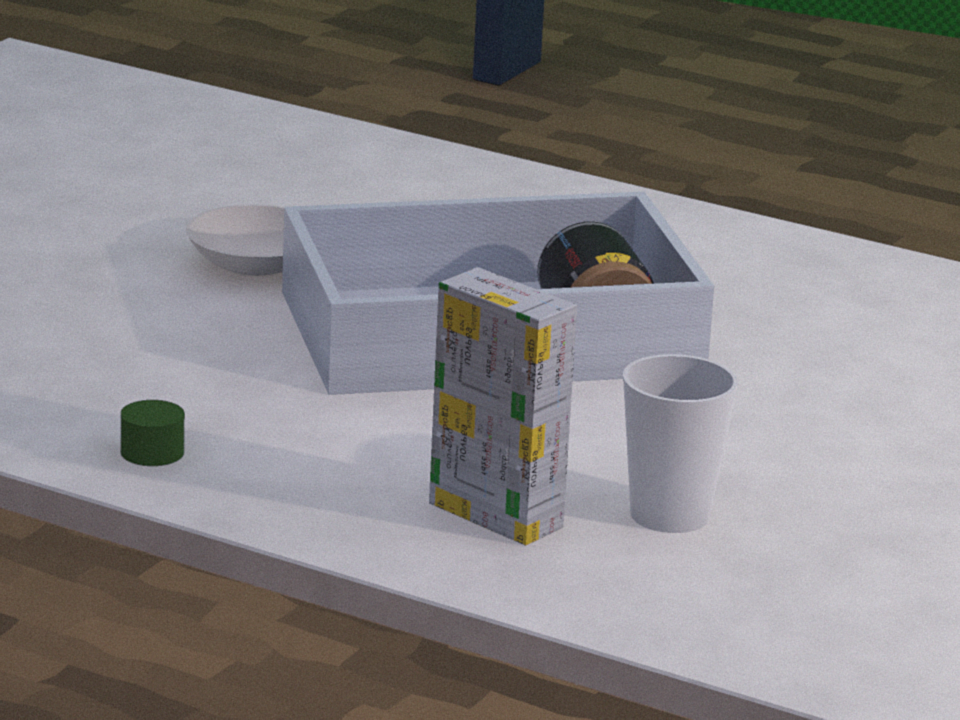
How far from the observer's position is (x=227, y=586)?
12.527ft

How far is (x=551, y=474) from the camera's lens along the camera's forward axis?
2.415m

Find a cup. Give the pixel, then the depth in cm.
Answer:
(675, 438), 240.8 cm

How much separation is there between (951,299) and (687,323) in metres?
0.294

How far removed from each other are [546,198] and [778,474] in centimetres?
39.0

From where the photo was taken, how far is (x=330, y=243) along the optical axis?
279.3 cm

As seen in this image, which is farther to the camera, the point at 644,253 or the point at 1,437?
the point at 644,253

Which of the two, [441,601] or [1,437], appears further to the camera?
[1,437]

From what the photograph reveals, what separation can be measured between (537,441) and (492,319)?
9.0cm

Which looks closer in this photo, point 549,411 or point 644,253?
point 549,411

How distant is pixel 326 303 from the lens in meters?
2.624

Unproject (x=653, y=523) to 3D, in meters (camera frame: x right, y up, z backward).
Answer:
(0.122, -0.115, -2.448)

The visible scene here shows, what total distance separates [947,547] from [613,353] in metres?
0.350

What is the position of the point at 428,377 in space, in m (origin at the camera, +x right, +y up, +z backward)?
(-0.039, -0.013, -2.647)

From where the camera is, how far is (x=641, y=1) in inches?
227.62

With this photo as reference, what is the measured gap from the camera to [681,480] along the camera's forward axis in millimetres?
2426

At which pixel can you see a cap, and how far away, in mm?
(152,432), 2496 mm

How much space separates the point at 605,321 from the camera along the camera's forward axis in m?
2.663

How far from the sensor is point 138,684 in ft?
11.847
